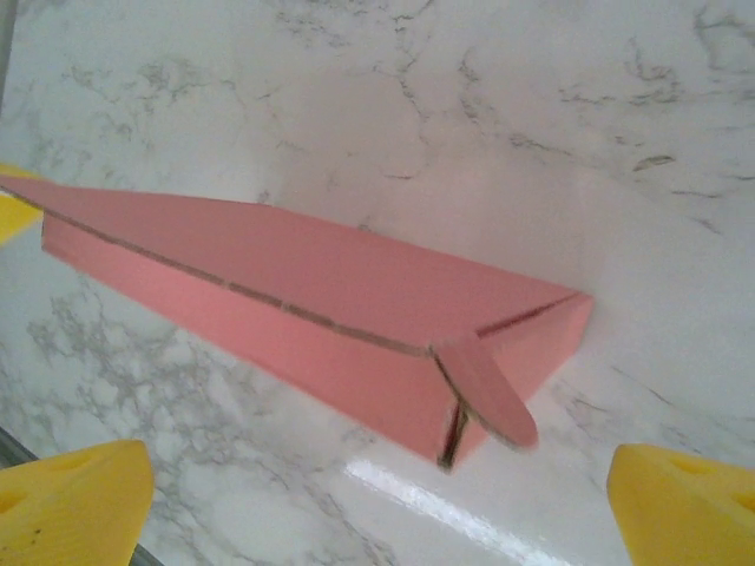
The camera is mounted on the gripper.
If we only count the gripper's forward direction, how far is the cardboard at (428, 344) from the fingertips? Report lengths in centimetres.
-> 0.8 cm
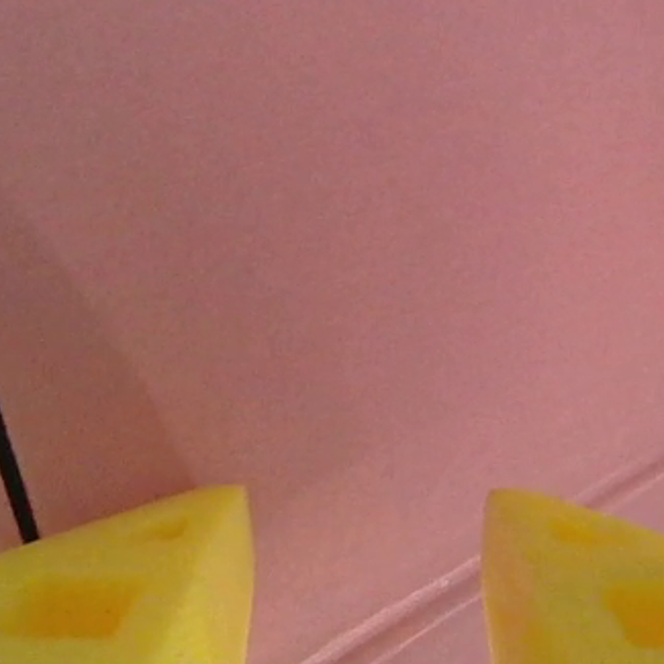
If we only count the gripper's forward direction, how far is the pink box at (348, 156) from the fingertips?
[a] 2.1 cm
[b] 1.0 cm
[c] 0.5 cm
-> a
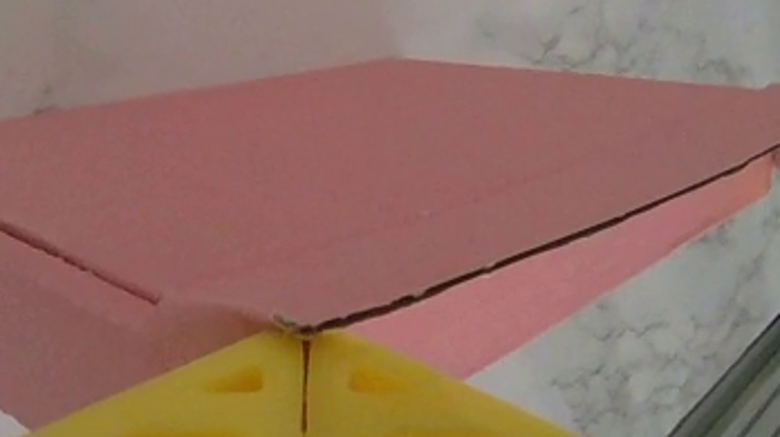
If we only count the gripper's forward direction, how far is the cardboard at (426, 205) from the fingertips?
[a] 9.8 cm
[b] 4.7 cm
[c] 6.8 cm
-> b
